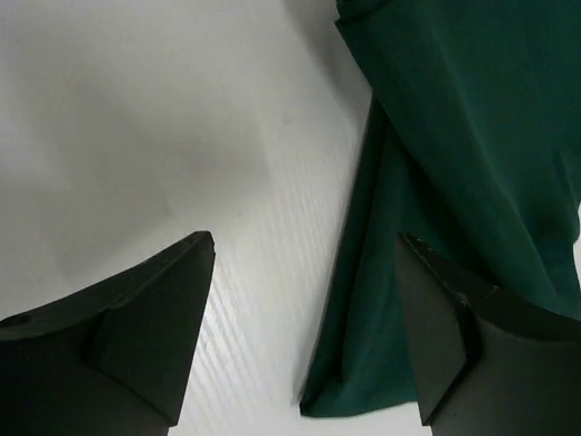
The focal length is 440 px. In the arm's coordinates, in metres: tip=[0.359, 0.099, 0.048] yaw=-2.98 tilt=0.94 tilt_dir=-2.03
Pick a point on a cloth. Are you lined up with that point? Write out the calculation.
Cloth: pixel (493, 36)
Spot straight below the gripper: (249, 219)
Error right in the picture: about 0.152 m
Error up in the picture: about 0.086 m
Picture right, in the arm's axes = (cos(yaw), sin(yaw)) = (cos(-2.98), sin(-2.98)) = (-0.987, -0.161)
Picture up, in the arm's axes = (-sin(yaw), cos(yaw)) = (0.161, -0.987)
Move = error right * picture right + error up * picture up = 0.152 * (-0.987, -0.161) + 0.086 * (0.161, -0.987) = (-0.136, -0.109) m
New position = tip + move = (0.359, 0.099) + (-0.136, -0.109) = (0.223, -0.010) m
Length of the move = sqrt((-0.136)^2 + (-0.109)^2) = 0.174 m
Lined up (within 0.02 m)? 0.174 >= 0.02, so no
